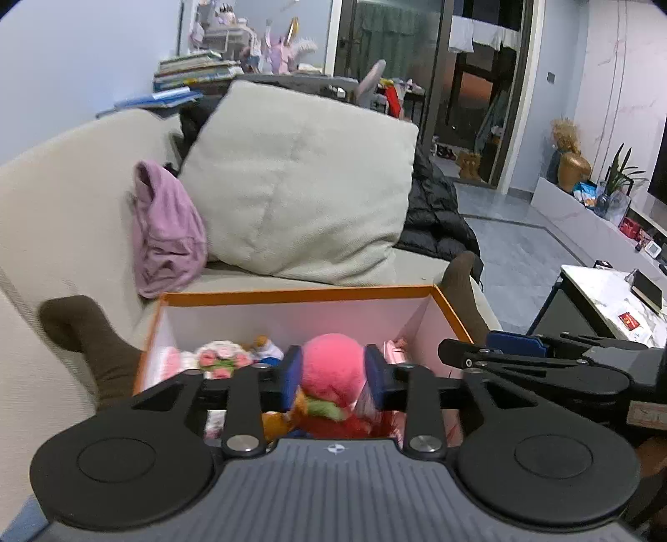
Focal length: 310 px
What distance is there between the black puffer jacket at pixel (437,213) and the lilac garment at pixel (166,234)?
0.543 metres

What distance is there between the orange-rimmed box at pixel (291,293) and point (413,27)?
3.024 metres

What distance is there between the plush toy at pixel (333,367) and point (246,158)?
0.396 metres

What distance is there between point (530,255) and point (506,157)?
1.318 metres

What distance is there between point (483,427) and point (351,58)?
2.490 metres

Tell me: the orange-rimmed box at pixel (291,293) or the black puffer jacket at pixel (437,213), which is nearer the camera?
The orange-rimmed box

